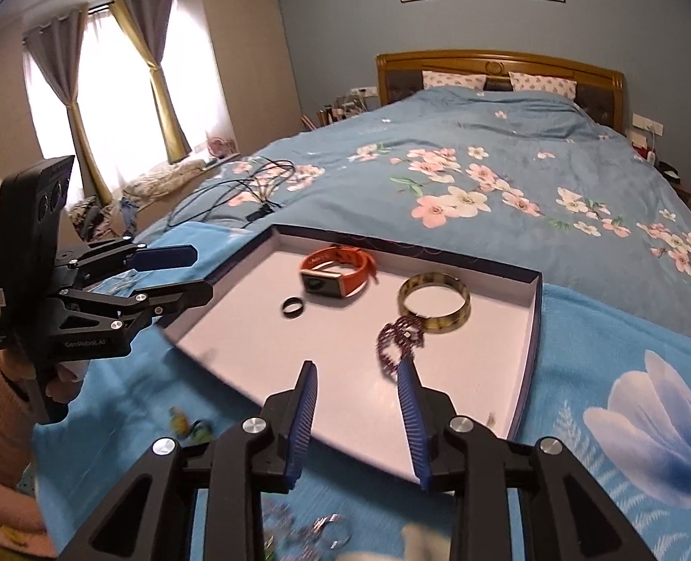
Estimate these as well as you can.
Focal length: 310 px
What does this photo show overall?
A bedroom is seen from behind a pair of dark gripper jaws, with another handheld gripper at the left. In front is a shallow box or lid holding several wearable accessories, resting on floral bedding. Behind it are a headboard, pillows and a bright curtained window.

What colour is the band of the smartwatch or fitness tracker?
Orange-red

From where the camera sits, does point (505, 79) lie nearer than point (331, 478)?
no

Point (447, 119) is how far from the camera? No need to be exact. Tell me briefly.
The camera's distance to point (447, 119) comes out to 106 centimetres.

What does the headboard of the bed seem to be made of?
Its frame seems to be made of wood, with darker panels set into it.

Depth of point (345, 379) from the viewer? No need to be exact. Tell me briefly.
The distance between the lens and point (345, 379) is 21 centimetres.

Hey, which is nearer the camera, the blue blanket at (602, 348) or point (398, 473)? Use a full sentence.
From the camera's viewpoint, the closer of the blue blanket at (602, 348) and point (398, 473) is point (398, 473).

